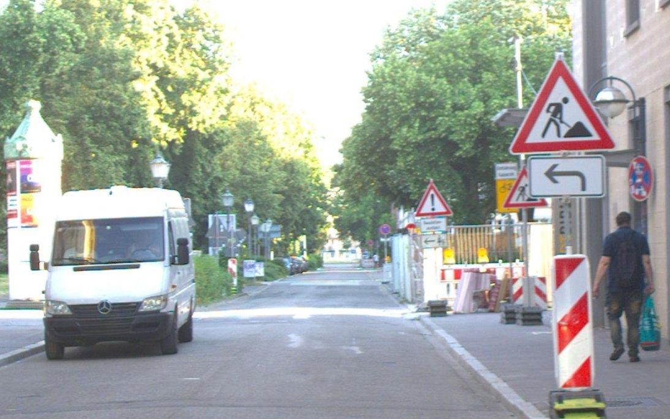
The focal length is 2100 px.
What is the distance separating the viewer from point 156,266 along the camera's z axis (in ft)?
99.0

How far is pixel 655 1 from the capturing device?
30810 millimetres

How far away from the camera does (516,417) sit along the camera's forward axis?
19.2m

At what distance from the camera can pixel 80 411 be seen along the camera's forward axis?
19.9 m

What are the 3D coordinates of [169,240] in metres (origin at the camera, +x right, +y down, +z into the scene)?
(-2.48, 0.46, 31.55)

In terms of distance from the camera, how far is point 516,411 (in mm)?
20306

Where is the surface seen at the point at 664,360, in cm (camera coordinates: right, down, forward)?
(399, 182, 2557)

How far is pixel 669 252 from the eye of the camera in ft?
93.9

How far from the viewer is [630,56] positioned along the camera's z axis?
32.7m

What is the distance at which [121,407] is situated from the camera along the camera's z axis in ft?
67.2

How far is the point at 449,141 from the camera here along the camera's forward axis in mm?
80149

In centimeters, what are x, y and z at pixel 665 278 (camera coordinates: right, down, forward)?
(395, 82, 2528)
